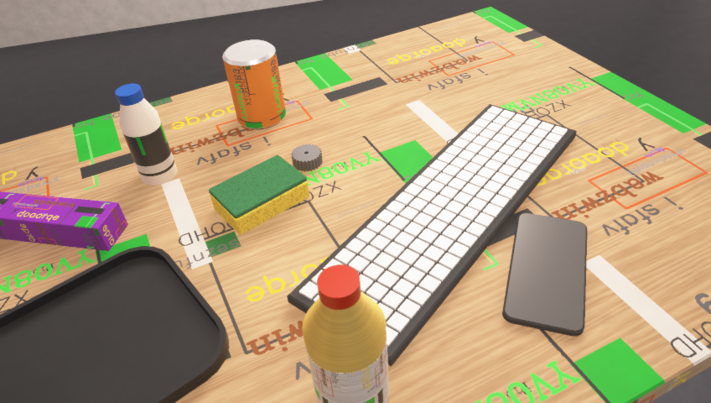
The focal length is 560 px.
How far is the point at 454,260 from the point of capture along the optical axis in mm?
588

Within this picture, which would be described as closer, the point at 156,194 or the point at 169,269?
the point at 169,269

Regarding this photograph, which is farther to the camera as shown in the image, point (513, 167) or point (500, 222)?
point (513, 167)

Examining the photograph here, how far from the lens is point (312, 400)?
0.497 meters

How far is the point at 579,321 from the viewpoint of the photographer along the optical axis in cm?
53.1

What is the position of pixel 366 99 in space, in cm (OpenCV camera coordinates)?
(1.8, -15.9, 87.4)

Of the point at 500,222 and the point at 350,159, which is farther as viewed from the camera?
the point at 350,159

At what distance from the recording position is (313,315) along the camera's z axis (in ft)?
1.328

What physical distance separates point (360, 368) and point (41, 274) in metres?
0.429

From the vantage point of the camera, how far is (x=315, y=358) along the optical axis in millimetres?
407

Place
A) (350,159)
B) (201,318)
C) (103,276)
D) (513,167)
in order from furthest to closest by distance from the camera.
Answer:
(350,159), (513,167), (103,276), (201,318)

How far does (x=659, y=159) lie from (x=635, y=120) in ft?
0.300

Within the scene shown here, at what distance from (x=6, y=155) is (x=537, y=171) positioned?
0.749 metres

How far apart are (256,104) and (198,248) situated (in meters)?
0.245

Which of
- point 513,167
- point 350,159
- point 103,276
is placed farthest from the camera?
point 350,159

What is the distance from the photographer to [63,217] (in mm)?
649

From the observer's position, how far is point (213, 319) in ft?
1.818

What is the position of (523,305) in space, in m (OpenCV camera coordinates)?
(0.165, 0.102, 0.550)

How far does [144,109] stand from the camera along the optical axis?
0.688m

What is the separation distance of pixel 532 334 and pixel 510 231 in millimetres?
140

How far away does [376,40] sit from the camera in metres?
1.027

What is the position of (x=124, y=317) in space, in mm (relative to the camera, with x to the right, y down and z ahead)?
(-238, 120, 577)

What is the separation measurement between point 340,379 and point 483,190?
1.108ft
